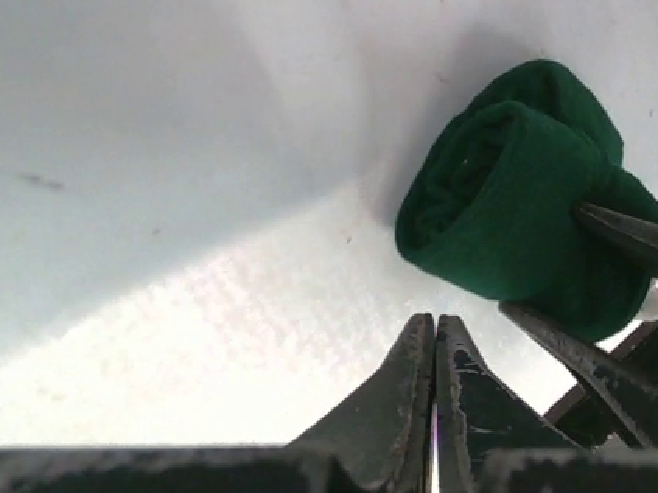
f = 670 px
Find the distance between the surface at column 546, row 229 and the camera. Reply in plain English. It's roughly 7.2 inches from the lens.
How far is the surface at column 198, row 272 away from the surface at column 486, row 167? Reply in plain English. Somewhere around 3.1 inches.
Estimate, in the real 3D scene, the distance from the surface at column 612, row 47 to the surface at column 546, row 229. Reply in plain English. Approximately 3.0 inches.
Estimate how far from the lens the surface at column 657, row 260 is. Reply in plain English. It's 6.9 inches away.
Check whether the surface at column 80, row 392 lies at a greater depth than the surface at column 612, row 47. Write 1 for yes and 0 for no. 0
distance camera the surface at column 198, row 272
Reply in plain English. That's 6.7 inches.
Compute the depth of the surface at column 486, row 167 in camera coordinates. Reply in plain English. The depth is 7.1 inches.
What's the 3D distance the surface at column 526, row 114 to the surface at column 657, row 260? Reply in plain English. That's roughly 2.2 inches.
